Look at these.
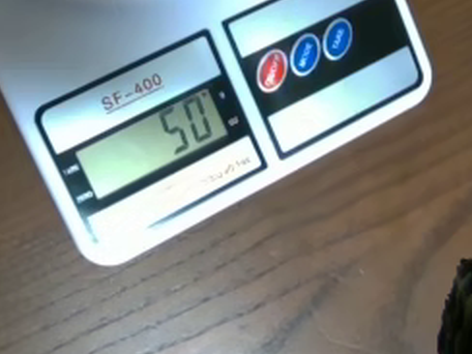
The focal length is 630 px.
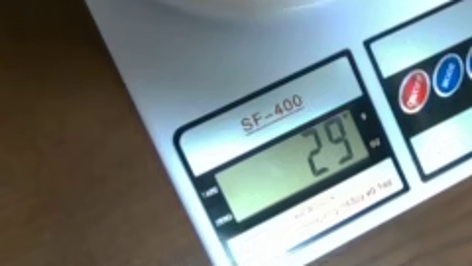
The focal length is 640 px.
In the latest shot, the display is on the right.
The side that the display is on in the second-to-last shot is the left.
